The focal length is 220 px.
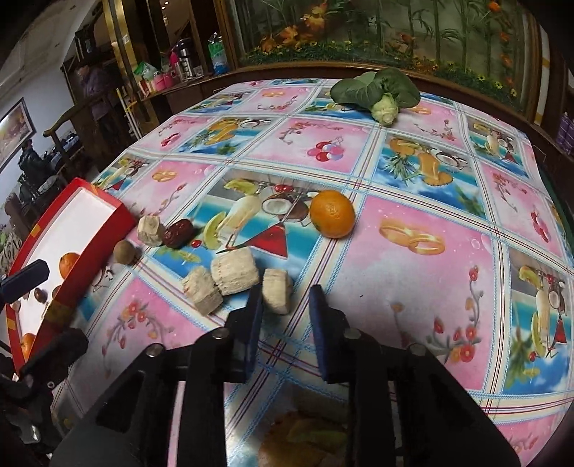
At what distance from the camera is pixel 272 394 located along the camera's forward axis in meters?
0.095

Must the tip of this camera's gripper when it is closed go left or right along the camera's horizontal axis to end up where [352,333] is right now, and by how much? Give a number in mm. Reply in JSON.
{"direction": "right", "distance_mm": 25}

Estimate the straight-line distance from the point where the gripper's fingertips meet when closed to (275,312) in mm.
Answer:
13

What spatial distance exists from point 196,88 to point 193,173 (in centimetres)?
133.9

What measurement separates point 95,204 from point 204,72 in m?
1.461

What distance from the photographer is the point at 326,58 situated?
880mm

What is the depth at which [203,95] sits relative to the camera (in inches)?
45.95

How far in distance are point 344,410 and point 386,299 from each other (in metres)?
0.069

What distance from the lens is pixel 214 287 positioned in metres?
0.120

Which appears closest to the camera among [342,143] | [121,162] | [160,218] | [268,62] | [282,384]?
[282,384]

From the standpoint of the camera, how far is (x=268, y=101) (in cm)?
38.1

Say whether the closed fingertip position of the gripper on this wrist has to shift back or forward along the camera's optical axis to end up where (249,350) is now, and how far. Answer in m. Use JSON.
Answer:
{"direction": "back", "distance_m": 0.056}

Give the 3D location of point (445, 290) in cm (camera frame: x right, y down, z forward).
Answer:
(10.5, 3.5, 11.3)

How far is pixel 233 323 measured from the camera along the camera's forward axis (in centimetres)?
8.6

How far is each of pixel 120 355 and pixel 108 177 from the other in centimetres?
32.4

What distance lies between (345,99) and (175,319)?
36.7cm

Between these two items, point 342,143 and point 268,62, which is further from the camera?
point 268,62

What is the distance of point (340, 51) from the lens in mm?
836

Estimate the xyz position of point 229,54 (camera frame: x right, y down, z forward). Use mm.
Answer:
(-344, -1146, 1005)

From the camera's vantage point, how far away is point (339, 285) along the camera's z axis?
13.0cm

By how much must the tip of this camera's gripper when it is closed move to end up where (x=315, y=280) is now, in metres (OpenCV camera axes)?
(0.018, -0.010, 0.005)

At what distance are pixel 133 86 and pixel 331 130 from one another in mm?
2220

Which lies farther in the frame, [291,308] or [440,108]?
[440,108]

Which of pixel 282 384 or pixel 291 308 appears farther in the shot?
pixel 291 308

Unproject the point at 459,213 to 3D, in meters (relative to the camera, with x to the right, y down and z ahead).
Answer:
(0.154, -0.020, 0.150)

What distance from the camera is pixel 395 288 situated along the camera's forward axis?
12.3 cm

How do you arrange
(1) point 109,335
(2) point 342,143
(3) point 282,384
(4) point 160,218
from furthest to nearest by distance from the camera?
(2) point 342,143 → (4) point 160,218 → (1) point 109,335 → (3) point 282,384
